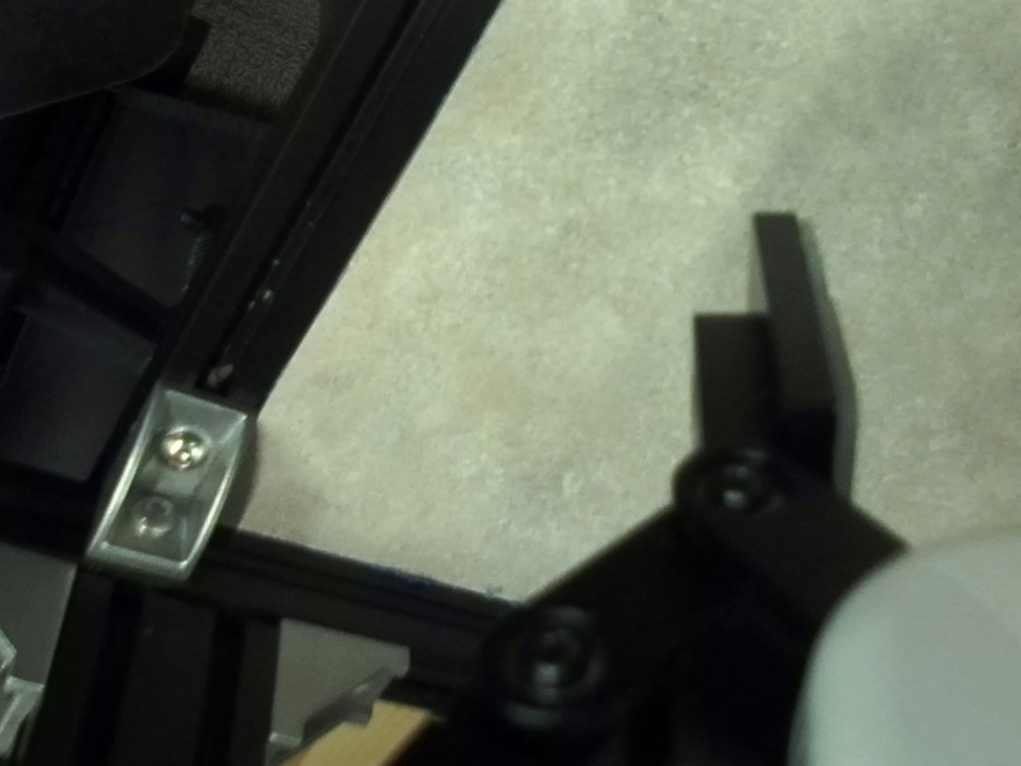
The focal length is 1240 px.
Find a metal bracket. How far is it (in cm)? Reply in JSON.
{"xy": [166, 494], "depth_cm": 23.9}
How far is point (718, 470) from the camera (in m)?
0.108
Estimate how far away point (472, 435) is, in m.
0.255
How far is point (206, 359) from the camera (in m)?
0.236
